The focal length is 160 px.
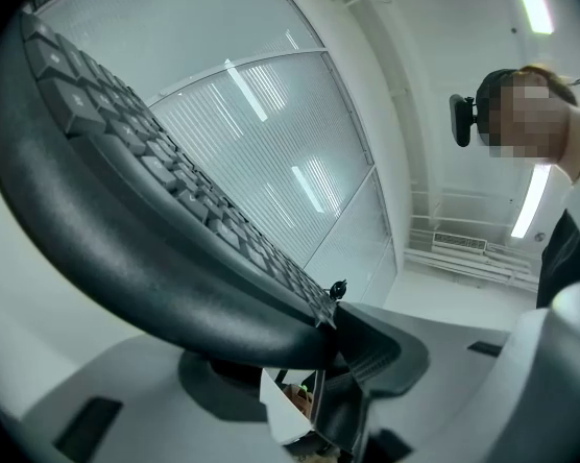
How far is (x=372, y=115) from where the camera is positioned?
1182 millimetres

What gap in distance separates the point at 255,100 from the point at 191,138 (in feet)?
1.157

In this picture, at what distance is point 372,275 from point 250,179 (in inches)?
68.96

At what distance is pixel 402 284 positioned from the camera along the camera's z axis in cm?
245.6

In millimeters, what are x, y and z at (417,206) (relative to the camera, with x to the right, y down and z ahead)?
(2409, -461, 2421)

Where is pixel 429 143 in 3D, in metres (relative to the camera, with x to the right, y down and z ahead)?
(1.831, -1.181, 1.466)

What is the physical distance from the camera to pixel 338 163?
3.412ft

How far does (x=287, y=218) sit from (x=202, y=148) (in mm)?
518

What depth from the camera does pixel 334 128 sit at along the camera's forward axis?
97.1 centimetres

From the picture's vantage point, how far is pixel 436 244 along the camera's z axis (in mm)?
2007

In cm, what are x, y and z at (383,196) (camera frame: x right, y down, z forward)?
(101.6, -38.3, 152.5)

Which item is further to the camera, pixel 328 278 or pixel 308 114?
pixel 328 278

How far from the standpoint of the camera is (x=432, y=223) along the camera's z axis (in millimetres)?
2344

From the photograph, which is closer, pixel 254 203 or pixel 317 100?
pixel 254 203

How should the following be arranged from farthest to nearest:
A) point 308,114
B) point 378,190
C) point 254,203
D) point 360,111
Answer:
point 378,190 → point 360,111 → point 308,114 → point 254,203

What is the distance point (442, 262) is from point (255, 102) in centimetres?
334.0

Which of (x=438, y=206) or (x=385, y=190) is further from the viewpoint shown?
(x=438, y=206)

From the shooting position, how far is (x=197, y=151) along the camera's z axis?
531 mm

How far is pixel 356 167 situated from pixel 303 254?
864 mm

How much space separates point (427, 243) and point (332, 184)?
296.0 centimetres

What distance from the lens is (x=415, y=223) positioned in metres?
2.646

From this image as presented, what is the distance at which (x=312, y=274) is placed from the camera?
1.023 metres

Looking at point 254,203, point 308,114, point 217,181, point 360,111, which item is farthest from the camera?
point 360,111
